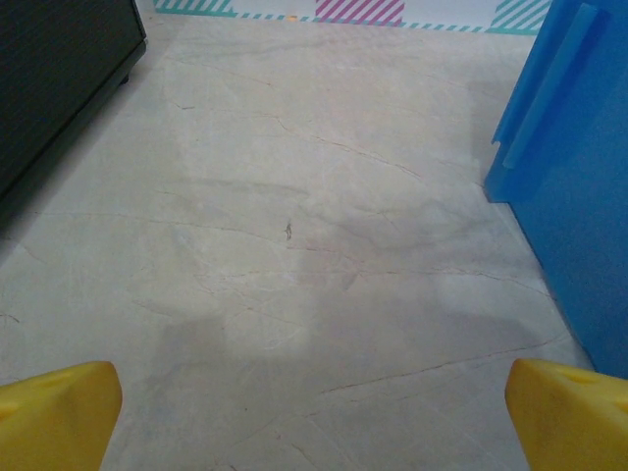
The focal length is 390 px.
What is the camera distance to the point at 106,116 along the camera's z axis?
264mm

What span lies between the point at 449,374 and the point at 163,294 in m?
0.128

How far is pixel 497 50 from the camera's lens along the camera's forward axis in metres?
0.330

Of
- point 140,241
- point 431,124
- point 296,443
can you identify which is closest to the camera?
point 296,443

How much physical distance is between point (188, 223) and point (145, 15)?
28.9 centimetres

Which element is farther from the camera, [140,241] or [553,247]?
[140,241]

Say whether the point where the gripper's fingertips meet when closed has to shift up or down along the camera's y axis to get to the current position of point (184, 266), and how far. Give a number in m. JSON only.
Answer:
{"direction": "up", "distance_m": 0.021}

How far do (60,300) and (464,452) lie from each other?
0.178m

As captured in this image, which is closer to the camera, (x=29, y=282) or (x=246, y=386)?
(x=246, y=386)

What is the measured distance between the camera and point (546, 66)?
161mm

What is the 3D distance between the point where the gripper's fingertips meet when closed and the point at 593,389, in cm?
5.8

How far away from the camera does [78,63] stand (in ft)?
0.732

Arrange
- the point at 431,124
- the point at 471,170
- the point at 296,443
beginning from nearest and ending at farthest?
1. the point at 296,443
2. the point at 471,170
3. the point at 431,124

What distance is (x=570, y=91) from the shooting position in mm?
151

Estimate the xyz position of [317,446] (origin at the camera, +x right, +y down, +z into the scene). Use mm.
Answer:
(3, 75, 136)

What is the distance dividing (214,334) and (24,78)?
15.7 cm

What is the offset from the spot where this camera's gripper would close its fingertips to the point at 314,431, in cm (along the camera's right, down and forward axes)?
(0.1, 3.6, 4.7)

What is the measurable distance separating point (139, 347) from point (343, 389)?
86 mm

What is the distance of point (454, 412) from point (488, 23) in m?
0.384

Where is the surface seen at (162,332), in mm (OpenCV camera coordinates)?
(-62, 41, 164)

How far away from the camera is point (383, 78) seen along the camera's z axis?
0.977ft

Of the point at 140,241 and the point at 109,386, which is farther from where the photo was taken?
the point at 140,241

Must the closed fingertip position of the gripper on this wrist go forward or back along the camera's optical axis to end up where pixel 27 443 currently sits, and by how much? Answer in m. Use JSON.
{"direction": "back", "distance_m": 0.028}

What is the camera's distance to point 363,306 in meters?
0.172

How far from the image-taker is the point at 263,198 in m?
0.214

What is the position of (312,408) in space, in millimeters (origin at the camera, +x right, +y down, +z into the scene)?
(2, 65, 145)

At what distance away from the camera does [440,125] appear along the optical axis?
0.260 meters
